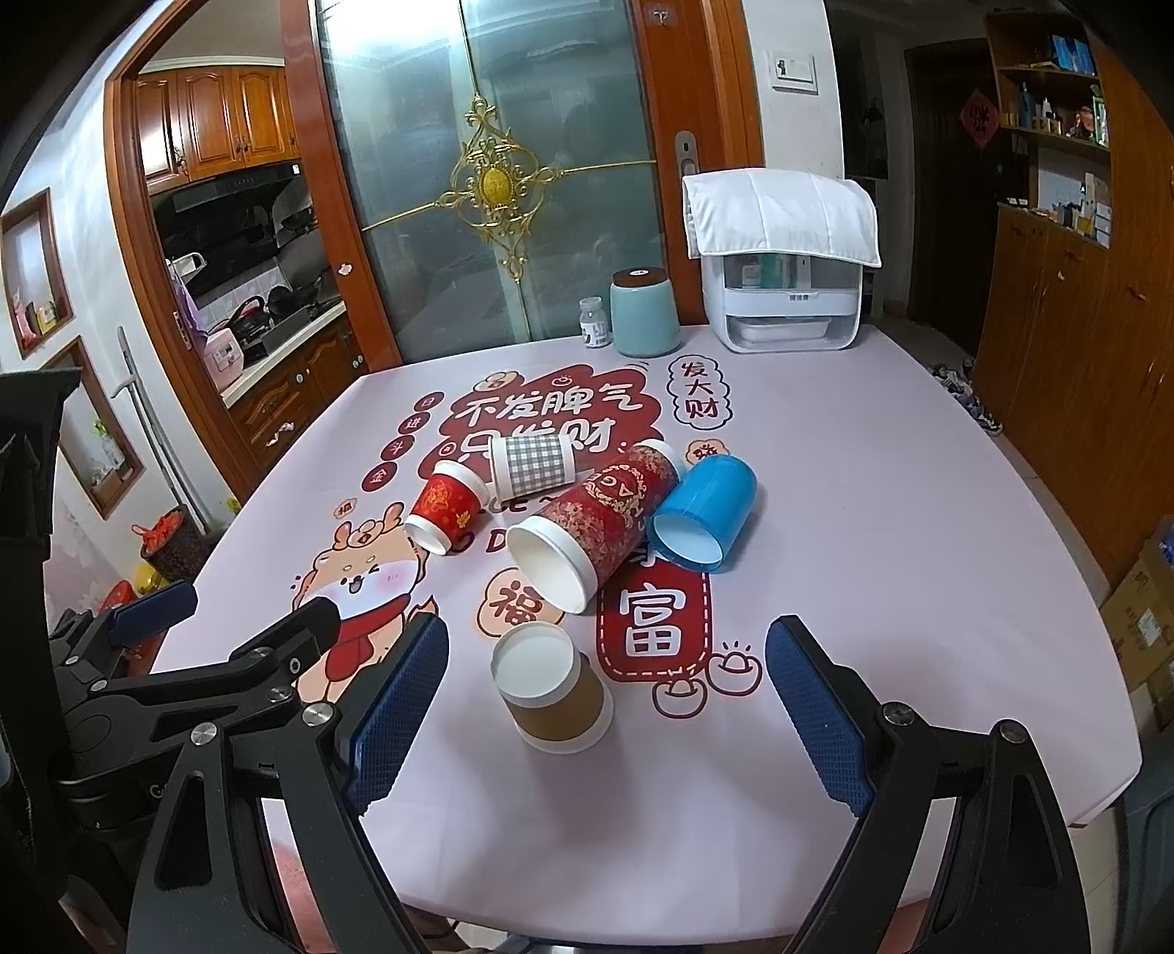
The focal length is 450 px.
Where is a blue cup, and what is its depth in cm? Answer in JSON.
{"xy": [704, 514], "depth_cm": 35.5}
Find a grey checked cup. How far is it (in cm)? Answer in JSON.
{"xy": [530, 467], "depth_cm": 45.7}
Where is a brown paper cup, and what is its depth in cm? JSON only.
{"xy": [552, 694], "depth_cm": 24.0}
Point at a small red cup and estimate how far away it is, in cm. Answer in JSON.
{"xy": [445, 507], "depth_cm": 42.4}
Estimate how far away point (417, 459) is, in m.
0.591
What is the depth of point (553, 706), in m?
0.244
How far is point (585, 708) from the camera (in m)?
0.265
